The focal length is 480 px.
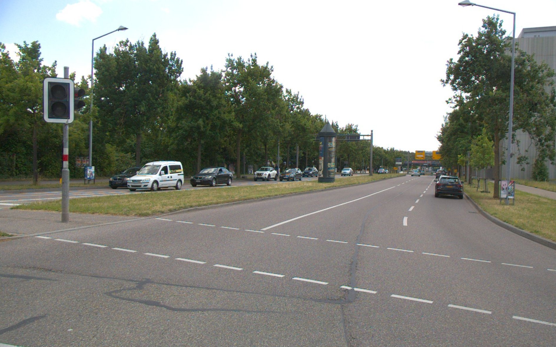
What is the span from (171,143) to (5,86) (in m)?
19.6

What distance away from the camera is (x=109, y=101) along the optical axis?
37246 millimetres

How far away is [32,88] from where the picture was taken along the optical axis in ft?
84.5

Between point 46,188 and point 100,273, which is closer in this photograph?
point 100,273

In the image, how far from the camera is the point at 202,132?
46244mm

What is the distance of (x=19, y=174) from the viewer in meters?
33.6

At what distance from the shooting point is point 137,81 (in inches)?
1392

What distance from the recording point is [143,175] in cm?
2792

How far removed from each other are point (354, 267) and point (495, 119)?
881 inches

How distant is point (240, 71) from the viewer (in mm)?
52936

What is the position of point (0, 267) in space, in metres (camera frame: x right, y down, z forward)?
(-3.74, 1.21, 6.47)

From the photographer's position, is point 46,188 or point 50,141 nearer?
point 46,188

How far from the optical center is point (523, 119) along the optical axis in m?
28.4

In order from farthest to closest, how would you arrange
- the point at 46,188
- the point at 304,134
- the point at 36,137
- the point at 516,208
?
the point at 304,134 > the point at 36,137 > the point at 46,188 > the point at 516,208

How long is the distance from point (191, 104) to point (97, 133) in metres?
11.3

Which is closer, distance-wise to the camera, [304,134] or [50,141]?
[50,141]

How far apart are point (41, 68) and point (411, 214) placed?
22.3 metres

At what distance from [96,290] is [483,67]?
27330 mm

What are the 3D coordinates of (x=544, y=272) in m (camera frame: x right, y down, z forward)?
(4.50, 1.60, 8.02)

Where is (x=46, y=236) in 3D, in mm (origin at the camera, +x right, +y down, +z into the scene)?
(-4317, 1125, 8952)

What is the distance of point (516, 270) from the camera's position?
8037 mm

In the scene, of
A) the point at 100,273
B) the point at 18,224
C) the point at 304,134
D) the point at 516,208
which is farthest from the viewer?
the point at 304,134

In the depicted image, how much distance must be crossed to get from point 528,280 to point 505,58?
24.1m
